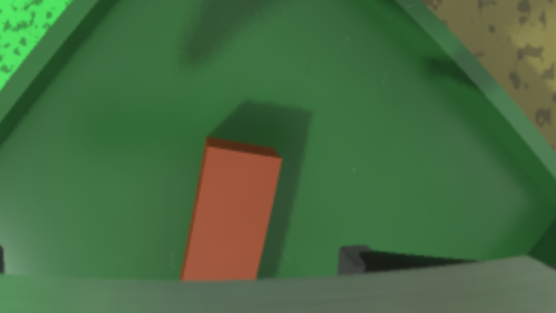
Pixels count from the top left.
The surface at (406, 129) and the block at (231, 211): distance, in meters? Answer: 0.085 meters
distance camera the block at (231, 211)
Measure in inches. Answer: 8.0 inches
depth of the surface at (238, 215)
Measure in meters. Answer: 0.203 meters
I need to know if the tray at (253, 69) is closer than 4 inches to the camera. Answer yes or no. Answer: no
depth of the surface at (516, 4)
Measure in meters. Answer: 0.233 meters
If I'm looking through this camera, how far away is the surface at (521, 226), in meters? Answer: 0.252 meters
